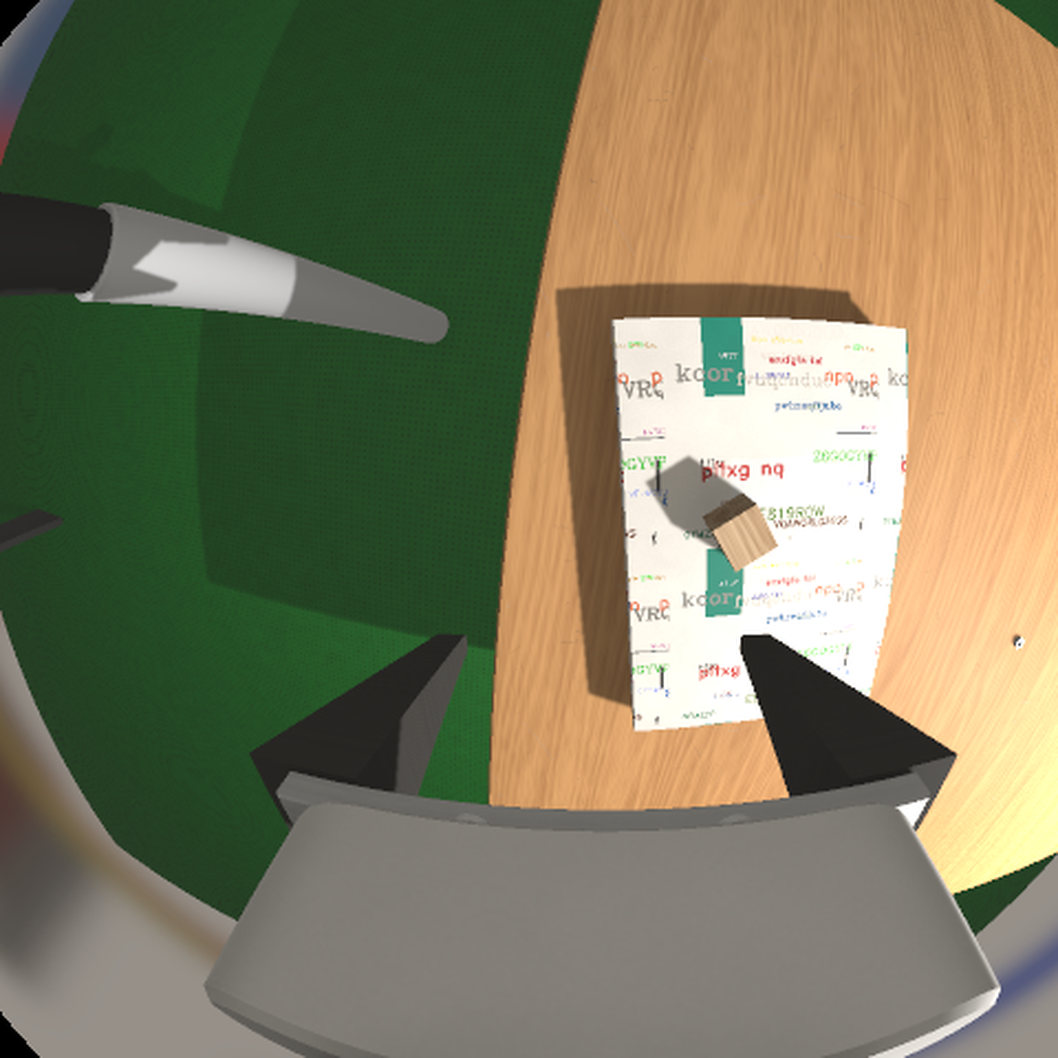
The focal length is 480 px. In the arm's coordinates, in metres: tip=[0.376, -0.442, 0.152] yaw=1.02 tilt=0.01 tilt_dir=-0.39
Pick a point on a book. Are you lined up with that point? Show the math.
Book: pixel (783, 450)
Spot straight below the gripper: (603, 499)
Error right in the image ≈ 0.096 m
Error up in the image ≈ 0.033 m
Image right, in the arm's axes = (cos(yaw), sin(yaw)) = (cos(1.02), sin(1.02)) = (0.523, 0.852)
Image up, in the arm's axes = (-sin(yaw), cos(yaw)) = (-0.852, 0.523)
Move = error right · image right + error up · image up = 0.096 · (0.523, 0.852) + 0.033 · (-0.852, 0.523) = (0.022, 0.099) m
New position = tip + move = (0.376, -0.442) + (0.022, 0.099) = (0.398, -0.343) m
Distance to move = √(0.022² + 0.099²) = 0.101 m
Lined up (within 0.02 m)? 0.101 ≥ 0.02, so no
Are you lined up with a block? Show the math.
Block: pixel (741, 532)
Spot straight below the gripper: (603, 499)
Error right in the image ≈ 0.067 m
Error up in the image ≈ -0.004 m
Image right, in the arm's axes = (cos(yaw), sin(yaw)) = (cos(1.02), sin(1.02)) = (0.523, 0.852)
Image up, in the arm's axes = (-sin(yaw), cos(yaw)) = (-0.852, 0.523)
Move = error right · image right + error up · image up = 0.067 · (0.523, 0.852) + (-0.004) · (-0.852, 0.523) = (0.038, 0.055) m
New position = tip + move = (0.376, -0.442) + (0.038, 0.055) = (0.414, -0.387) m
Distance to move = √(0.038² + 0.055²) = 0.067 m
Lined up (within 0.02 m)? 0.067 ≥ 0.02, so no
